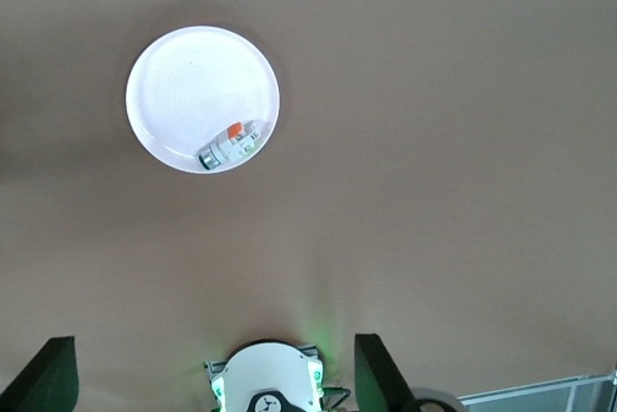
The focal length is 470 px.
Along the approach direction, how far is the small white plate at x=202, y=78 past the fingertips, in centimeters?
About 42.5 centimeters.

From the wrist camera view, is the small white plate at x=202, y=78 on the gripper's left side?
Yes.

